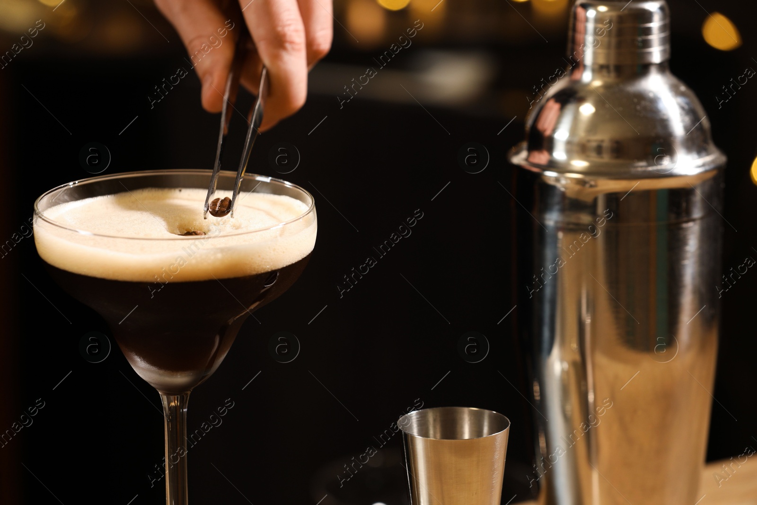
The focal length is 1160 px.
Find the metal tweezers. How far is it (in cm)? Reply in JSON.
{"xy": [226, 118], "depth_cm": 44.2}
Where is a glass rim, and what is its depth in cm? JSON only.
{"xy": [163, 172], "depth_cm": 45.3}
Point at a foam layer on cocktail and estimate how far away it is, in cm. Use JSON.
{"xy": [161, 243], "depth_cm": 38.1}
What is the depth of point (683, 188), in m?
0.461
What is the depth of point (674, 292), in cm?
47.2
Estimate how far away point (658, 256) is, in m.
0.466
